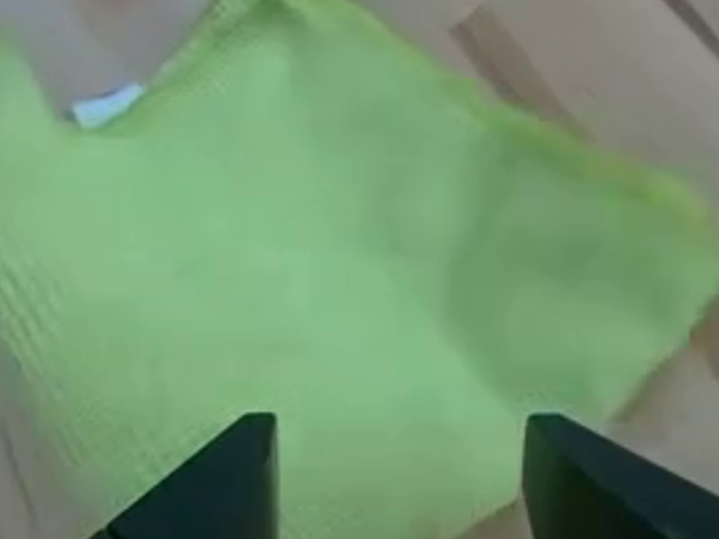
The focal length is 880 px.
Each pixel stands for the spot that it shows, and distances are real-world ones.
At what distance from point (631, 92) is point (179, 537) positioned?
172mm

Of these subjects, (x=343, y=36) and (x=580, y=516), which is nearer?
(x=580, y=516)

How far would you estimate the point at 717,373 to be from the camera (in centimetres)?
18.5

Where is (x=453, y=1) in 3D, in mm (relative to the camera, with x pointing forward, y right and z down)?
(233, 24, -70)

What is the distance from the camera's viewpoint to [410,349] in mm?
198

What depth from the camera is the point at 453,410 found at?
18.9 centimetres

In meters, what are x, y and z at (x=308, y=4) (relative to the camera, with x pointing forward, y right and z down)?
(0.240, -0.014, -0.072)

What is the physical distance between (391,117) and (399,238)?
3.2cm

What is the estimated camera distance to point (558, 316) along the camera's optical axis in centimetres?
19.0

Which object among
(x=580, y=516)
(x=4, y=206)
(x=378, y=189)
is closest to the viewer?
(x=580, y=516)

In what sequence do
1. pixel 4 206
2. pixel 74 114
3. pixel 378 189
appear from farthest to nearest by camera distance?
1. pixel 74 114
2. pixel 378 189
3. pixel 4 206

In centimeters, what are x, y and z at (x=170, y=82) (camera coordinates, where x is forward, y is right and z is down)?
(25.0, -5.4, -5.3)

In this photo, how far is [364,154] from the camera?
0.725ft

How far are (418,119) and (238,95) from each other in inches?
2.08

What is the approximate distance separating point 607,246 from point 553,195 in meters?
0.017

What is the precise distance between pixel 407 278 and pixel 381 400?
0.032 m

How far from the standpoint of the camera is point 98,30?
27.7 centimetres

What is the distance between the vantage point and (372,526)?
6.96 inches

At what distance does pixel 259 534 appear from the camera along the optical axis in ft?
0.275

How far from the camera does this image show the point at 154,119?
0.243m

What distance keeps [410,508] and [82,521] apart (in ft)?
0.336

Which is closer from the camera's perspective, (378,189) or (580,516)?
(580,516)
